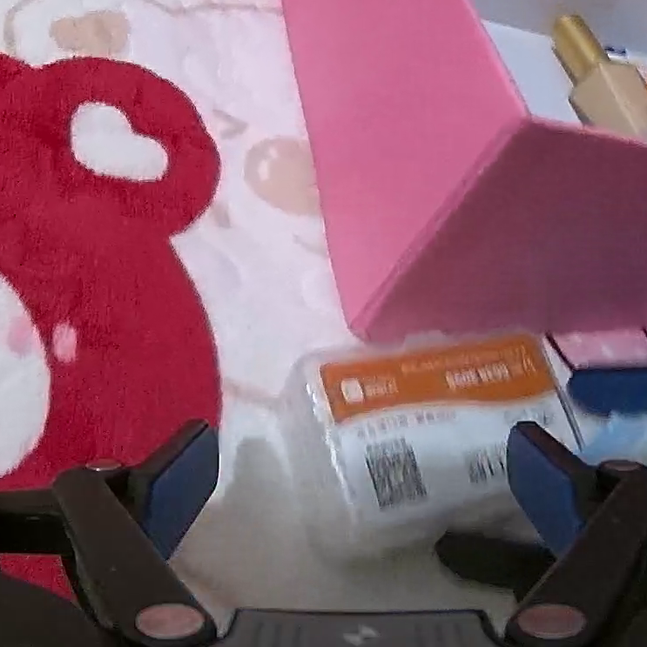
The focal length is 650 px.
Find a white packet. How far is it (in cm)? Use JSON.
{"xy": [421, 433], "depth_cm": 17.6}
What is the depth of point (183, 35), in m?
0.263
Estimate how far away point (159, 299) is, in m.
0.199
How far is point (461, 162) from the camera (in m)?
0.149
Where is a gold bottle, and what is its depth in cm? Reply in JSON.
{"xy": [599, 80], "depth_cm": 31.8}
